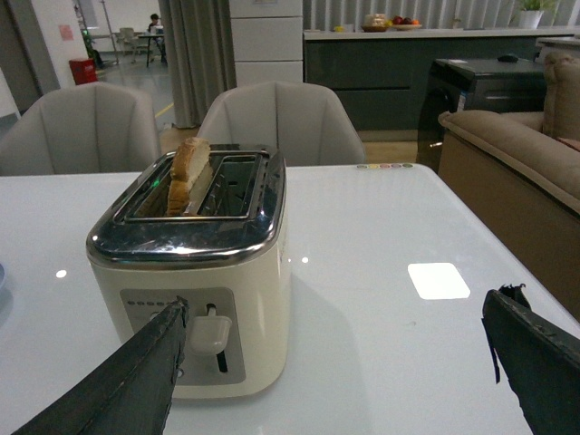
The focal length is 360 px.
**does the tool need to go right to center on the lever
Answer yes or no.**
no

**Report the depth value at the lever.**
around 250 millimeters

